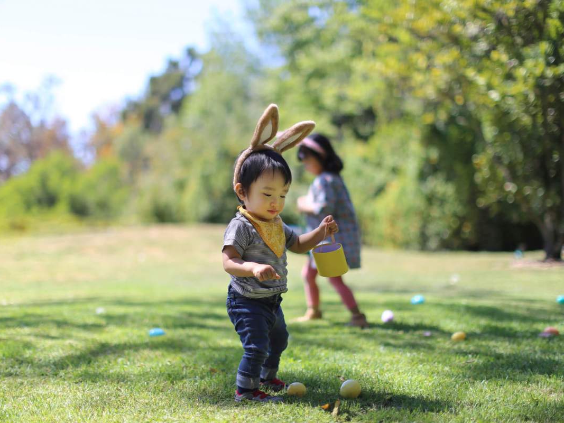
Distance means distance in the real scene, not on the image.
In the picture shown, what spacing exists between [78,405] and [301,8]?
921 inches

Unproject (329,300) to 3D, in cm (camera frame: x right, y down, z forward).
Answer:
(64, 122, 797)

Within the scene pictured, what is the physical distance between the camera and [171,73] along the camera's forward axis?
62371 mm

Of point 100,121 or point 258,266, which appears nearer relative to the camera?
point 258,266

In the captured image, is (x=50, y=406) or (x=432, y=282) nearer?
(x=50, y=406)

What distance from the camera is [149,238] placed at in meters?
18.2

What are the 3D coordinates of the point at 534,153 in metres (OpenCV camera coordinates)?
(3.47, -0.80, 8.05)

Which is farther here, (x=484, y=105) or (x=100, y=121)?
(x=100, y=121)

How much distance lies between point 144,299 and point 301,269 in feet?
21.4

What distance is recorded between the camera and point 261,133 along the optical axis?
10.7 ft

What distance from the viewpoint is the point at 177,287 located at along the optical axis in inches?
417

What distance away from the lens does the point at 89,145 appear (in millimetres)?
47893

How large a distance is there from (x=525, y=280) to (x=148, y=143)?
125 ft

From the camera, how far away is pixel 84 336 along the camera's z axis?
472 cm

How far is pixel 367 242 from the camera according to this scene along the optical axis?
61.8ft

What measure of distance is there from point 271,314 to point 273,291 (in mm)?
145

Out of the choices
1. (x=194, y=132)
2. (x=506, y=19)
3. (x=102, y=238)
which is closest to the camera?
(x=506, y=19)

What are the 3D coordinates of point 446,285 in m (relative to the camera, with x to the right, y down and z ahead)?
(2.78, 1.24, 9.85)

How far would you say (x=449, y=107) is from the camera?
43.3 feet

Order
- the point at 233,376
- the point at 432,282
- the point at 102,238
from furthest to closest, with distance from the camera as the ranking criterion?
the point at 102,238
the point at 432,282
the point at 233,376

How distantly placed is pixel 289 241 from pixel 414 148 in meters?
14.1

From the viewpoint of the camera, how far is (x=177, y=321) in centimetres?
566

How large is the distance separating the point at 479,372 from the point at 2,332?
3701 mm
